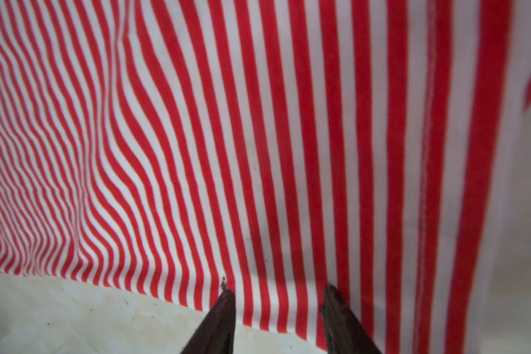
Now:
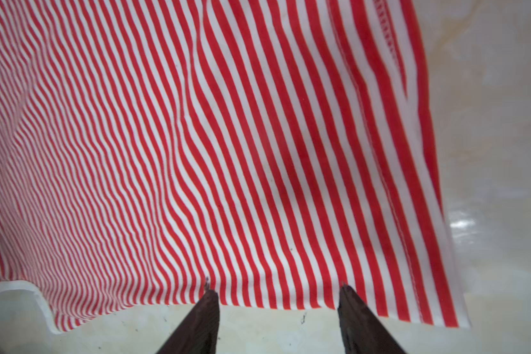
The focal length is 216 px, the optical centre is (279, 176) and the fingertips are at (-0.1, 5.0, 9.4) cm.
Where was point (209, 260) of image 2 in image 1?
[156, 246]
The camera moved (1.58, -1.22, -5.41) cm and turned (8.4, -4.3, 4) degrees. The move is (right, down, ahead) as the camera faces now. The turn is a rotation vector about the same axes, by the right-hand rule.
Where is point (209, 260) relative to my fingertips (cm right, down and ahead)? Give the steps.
In image 1: (156, 246)
Lens distortion: small, but non-square pixels can throw off triangulation
Depth ≈ 16.0 cm
Right of the camera ≈ -5.2 cm
Down from the camera ≈ 5.8 cm
Offset = (right, down, depth) − fingertips = (-5.2, 5.8, 16.0) − (-0.1, 5.0, 9.4) = (-5.1, 0.8, 6.6) cm
Between the fingers? no
